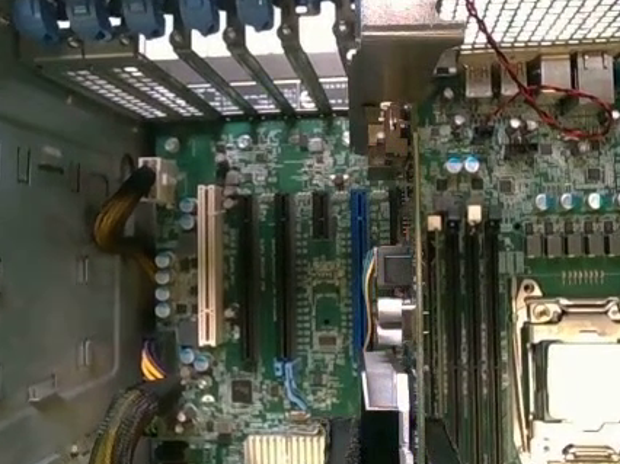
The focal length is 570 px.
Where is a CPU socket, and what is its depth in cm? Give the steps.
Location: (587, 354)
Opposite edges: (590, 299), (592, 462)
Size in the image = √((592 - 590)² + (462 - 299)²) = 163 px
Physical size ≈ 8.3 cm
Distance from the camera = focal length × physical size / size in the image = 570 × 8.3 / 163 = 29.0 cm
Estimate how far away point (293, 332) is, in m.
0.310
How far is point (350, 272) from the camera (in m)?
0.311
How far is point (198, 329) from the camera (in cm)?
31.2
